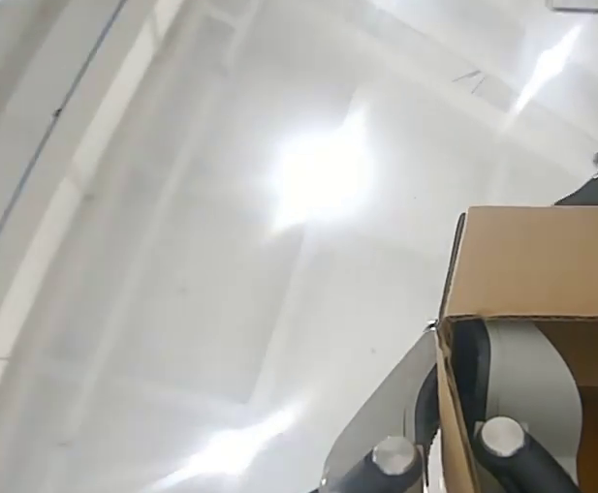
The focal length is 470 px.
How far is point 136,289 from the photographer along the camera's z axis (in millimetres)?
4127

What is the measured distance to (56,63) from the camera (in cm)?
388.5

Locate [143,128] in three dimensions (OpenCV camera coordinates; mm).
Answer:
(-1158, -906, 4270)

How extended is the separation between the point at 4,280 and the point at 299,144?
231.5cm

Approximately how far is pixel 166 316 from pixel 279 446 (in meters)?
1.423

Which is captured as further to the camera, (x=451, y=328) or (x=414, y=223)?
(x=414, y=223)

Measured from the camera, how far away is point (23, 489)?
395.4 cm

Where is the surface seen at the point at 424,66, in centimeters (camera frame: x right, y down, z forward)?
(111.2, -157.7, 420.9)

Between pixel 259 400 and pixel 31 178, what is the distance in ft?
7.369

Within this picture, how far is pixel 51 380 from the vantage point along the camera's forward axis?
159.10 inches

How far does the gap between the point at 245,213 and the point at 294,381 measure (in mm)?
1456

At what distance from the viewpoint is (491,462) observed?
69 mm

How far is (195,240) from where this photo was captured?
13.706 ft

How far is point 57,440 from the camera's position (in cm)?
398.4

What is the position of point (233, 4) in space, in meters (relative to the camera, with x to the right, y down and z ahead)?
(-0.482, -1.958, 4.380)

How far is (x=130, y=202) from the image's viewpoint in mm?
4214

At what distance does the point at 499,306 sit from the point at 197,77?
4.527 m

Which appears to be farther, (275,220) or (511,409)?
(275,220)

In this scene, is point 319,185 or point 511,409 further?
point 319,185

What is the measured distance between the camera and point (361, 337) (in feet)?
13.060

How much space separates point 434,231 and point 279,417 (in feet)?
6.900
